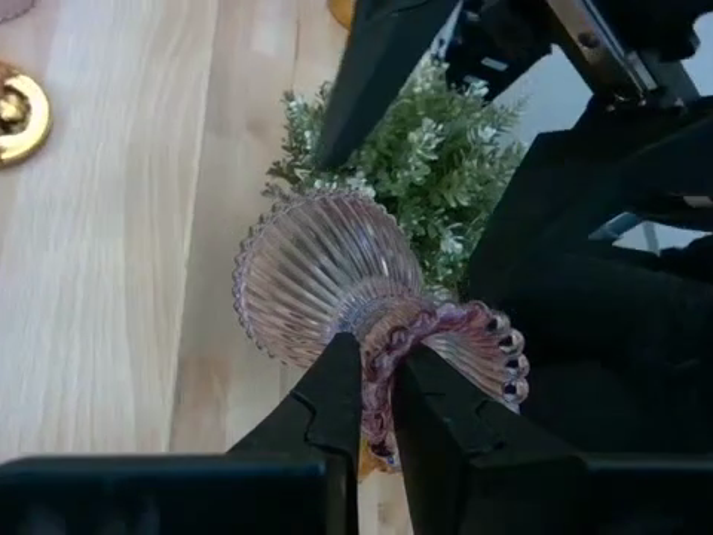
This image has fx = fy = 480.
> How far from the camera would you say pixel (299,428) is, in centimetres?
~6.4 cm
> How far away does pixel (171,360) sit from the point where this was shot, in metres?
~0.248 m
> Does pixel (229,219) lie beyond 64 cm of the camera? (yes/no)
no
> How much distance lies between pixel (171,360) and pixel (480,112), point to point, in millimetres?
~238 mm
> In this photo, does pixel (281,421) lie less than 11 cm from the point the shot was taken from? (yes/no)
yes
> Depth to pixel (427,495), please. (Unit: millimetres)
~75 mm
